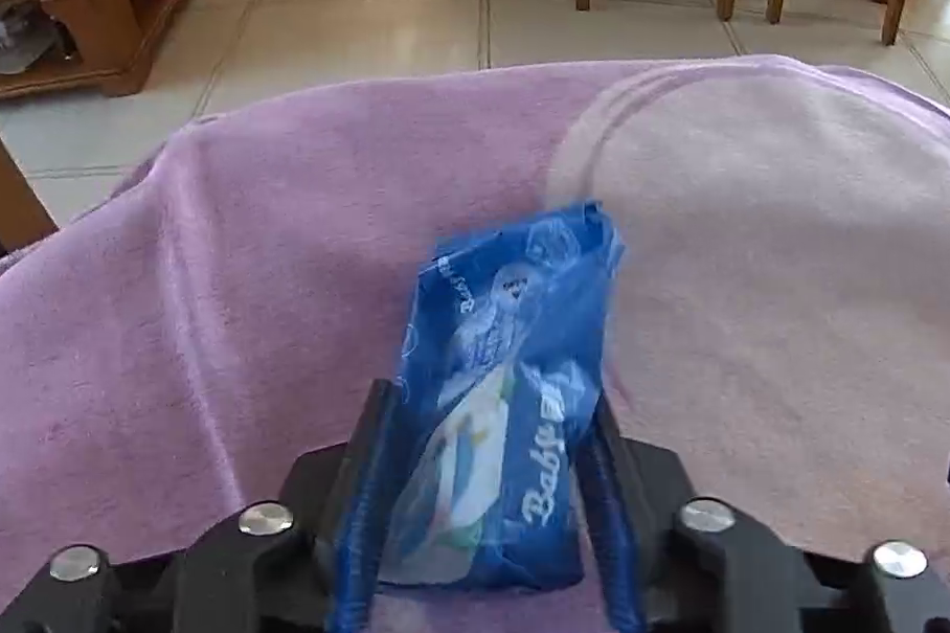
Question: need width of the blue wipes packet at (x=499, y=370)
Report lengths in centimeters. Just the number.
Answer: 3.4

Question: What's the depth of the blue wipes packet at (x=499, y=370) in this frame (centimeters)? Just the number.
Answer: 10.1

